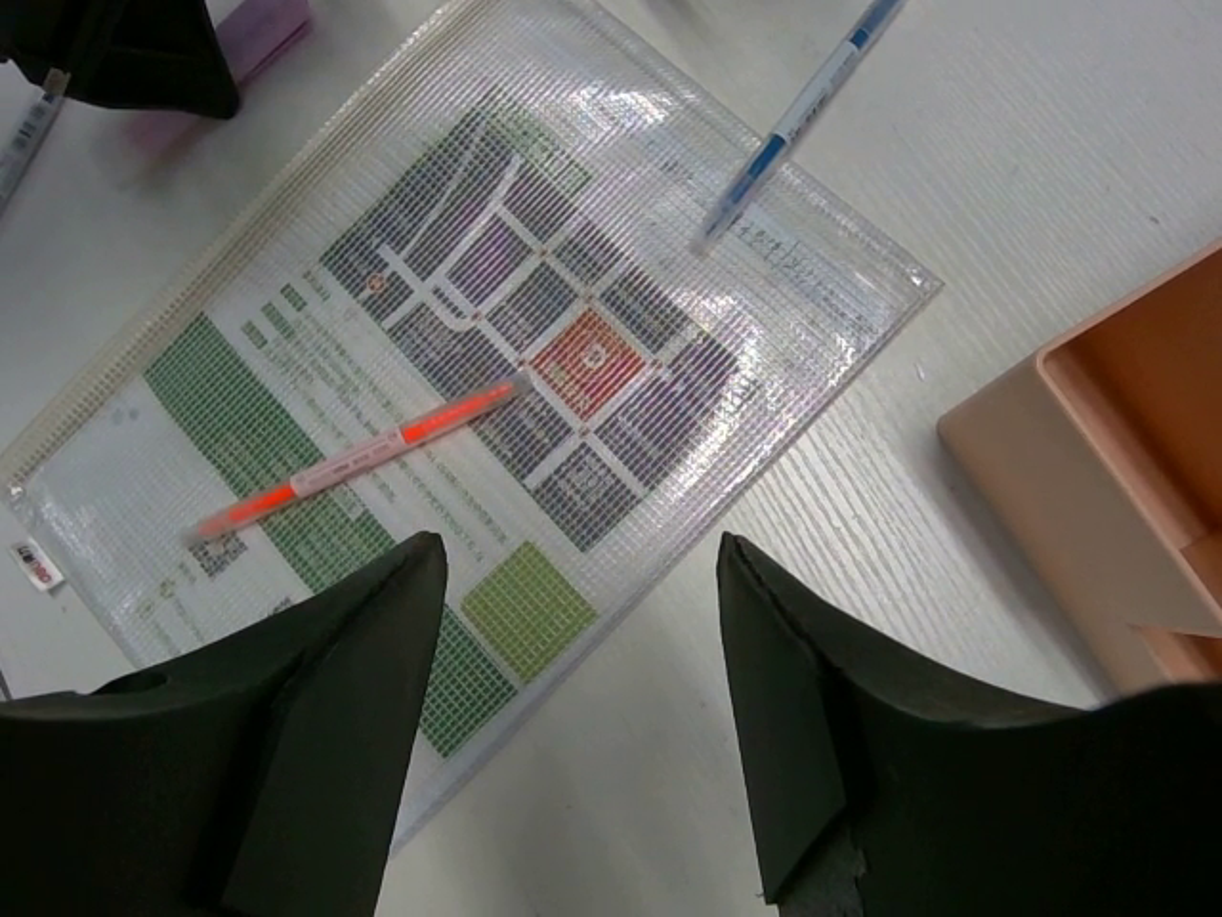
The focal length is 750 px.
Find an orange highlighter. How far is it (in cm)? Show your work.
Location: (461, 411)
Edges: (185, 541), (527, 379)
Span in pixels = sqrt((527 - 185)^2 + (541 - 379)^2) = 378 px
True span: about 15.5 cm
Depth = focal length * true span / span in pixels = 750 * 15.5 / 378 = 30.8 cm
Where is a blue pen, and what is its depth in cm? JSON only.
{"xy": [812, 100], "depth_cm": 29.1}
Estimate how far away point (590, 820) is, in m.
0.270
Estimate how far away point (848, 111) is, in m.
0.294
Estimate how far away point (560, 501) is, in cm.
28.6
